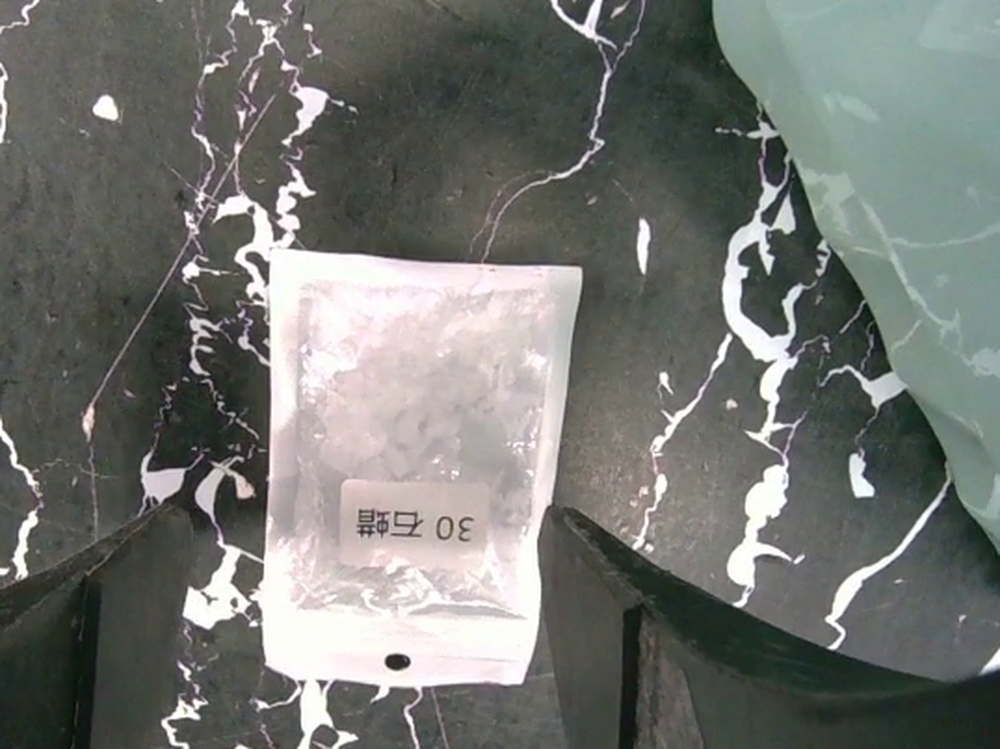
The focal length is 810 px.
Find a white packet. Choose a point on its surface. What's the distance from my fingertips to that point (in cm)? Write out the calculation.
Where the fingertips would meet: at (360, 520), depth: about 14.9 cm
White packet: at (421, 350), depth: about 15.8 cm
Forward = object depth - fingertip depth = 15.8 - 14.9 = 0.9 cm
Right of the fingertips: about 1.1 cm
Down from the fingertips: about -3.2 cm
Total distance = sqrt(forward^2 + right^2 + down^2) = sqrt(0.9^2 + 1.1^2 + (-3.2)^2) = 3.5 cm
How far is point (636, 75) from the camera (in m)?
0.142
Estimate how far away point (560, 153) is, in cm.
14.7
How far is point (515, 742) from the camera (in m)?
0.192
